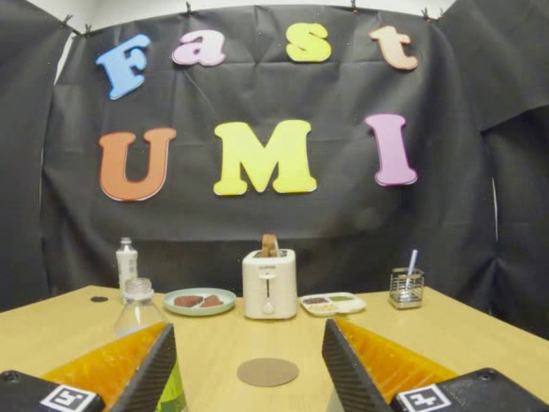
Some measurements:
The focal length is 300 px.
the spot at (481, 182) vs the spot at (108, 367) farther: The spot at (481, 182).
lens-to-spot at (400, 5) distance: 1.022 m.
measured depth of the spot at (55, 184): 0.927 m.
